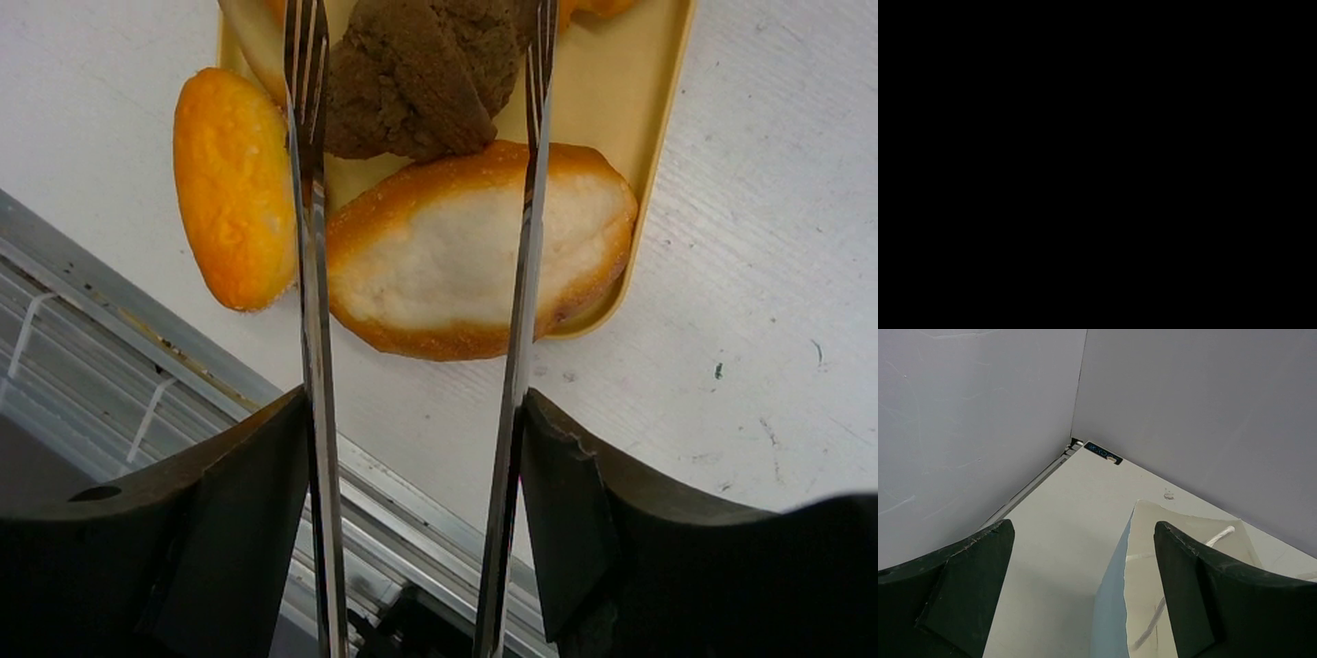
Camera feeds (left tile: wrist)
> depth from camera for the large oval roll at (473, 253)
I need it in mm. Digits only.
210
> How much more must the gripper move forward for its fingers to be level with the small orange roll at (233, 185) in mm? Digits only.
119
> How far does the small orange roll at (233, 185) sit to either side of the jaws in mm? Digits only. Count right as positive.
-85
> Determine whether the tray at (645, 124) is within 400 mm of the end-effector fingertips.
yes
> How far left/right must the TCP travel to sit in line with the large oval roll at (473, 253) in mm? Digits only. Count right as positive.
19
